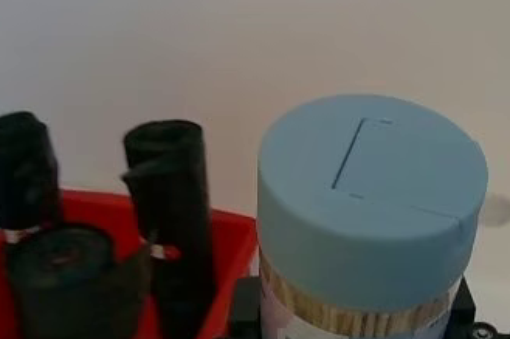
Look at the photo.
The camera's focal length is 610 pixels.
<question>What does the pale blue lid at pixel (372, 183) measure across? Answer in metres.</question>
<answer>The pale blue lid at pixel (372, 183) measures 0.040 m across.</answer>
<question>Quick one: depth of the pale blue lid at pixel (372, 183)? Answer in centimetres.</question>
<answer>In this image, the depth of the pale blue lid at pixel (372, 183) is roughly 11.4 cm.</answer>
